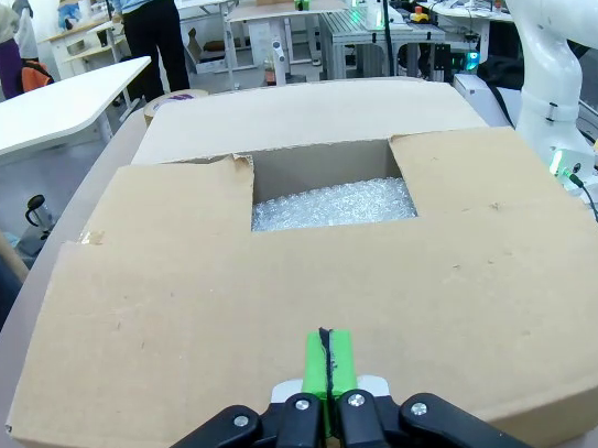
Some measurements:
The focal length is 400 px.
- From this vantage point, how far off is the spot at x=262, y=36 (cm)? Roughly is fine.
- Around 330cm
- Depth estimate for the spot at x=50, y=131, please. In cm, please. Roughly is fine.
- Around 79cm
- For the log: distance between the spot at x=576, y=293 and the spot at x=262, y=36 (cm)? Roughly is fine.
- Around 359cm
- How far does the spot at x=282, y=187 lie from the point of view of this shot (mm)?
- Around 362mm
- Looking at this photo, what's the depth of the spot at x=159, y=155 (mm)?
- Around 343mm
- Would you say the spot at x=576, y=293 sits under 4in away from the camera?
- Nope
